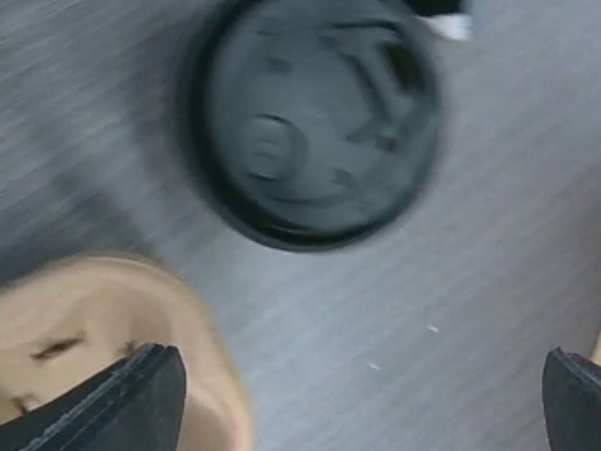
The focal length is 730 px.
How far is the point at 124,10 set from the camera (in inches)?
11.80

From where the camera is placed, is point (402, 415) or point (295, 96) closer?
point (295, 96)

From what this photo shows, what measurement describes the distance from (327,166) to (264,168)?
1.9 centimetres

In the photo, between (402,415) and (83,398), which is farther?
(402,415)

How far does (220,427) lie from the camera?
0.863 feet

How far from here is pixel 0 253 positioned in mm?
297

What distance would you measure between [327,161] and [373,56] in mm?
34

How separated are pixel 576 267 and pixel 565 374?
0.852ft

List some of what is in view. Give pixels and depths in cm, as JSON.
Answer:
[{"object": "takeout coffee", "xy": [314, 107], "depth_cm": 21.8}]

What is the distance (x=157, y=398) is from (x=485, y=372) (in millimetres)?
261

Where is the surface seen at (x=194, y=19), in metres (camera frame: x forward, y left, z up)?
(0.307, 0.042, 0.084)

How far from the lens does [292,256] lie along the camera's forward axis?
0.33m

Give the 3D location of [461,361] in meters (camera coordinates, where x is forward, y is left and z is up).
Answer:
(0.355, -0.081, -0.069)

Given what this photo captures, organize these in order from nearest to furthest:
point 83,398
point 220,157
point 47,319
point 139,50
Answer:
point 83,398 → point 220,157 → point 47,319 → point 139,50

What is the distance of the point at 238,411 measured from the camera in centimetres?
26.1

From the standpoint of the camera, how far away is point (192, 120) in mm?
214

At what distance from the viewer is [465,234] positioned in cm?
34.8

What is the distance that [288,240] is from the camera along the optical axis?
0.23 meters
